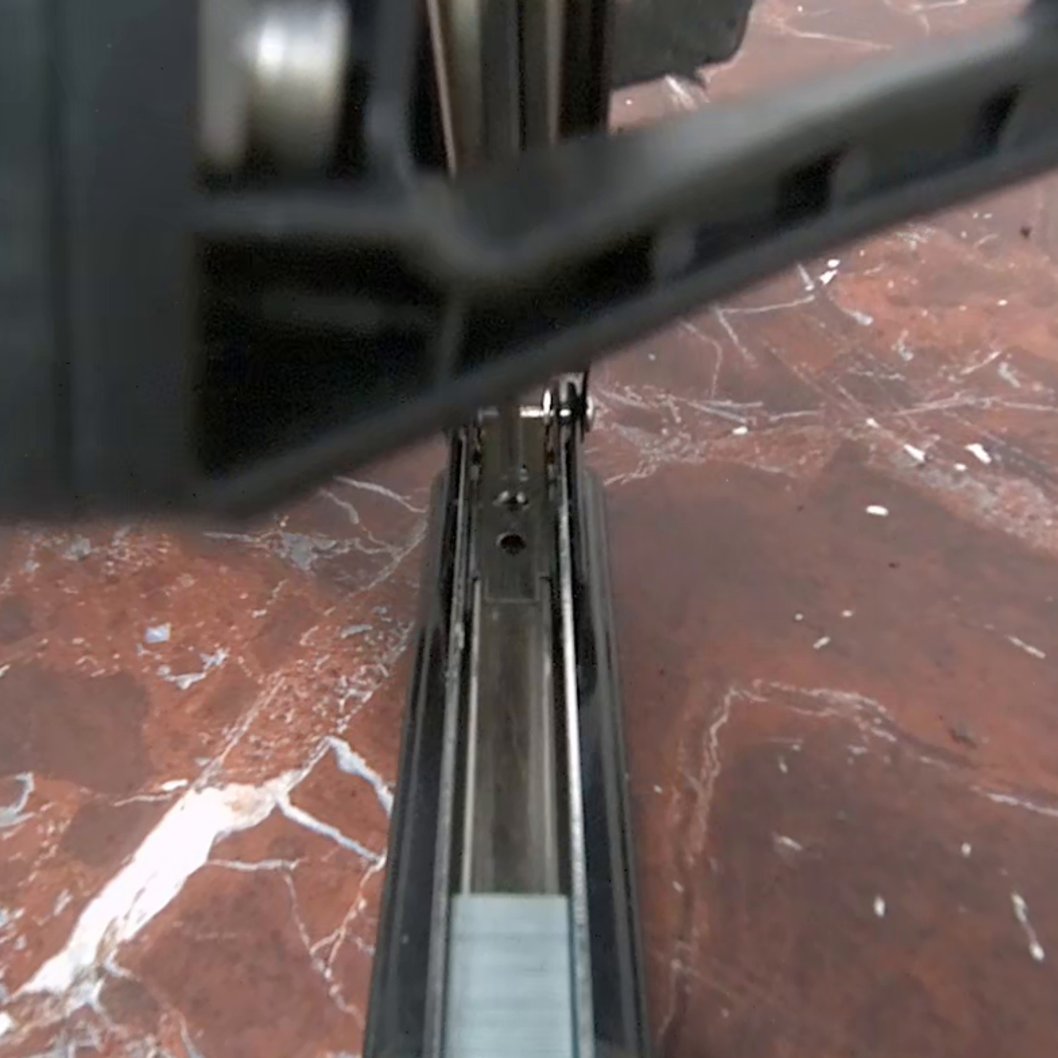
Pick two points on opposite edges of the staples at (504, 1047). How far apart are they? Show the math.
Real size ≈ 1.2 cm
Edges: (444, 1047), (579, 1049)
Size in the image = √((579 − 444)² + (1049 − 1047)²) = 135 px
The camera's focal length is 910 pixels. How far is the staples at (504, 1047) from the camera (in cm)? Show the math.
Distance from the camera = focal length × real size ÷ size in the image = 910 × 1.2 ÷ 135 = 8.1 cm
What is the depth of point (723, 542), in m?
0.165
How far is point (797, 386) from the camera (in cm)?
19.0
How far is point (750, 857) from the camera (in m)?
0.128
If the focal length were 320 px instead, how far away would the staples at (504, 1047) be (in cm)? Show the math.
Distance from the camera = focal length × real size ÷ size in the image = 320 × 1.2 ÷ 135 = 2.8 cm
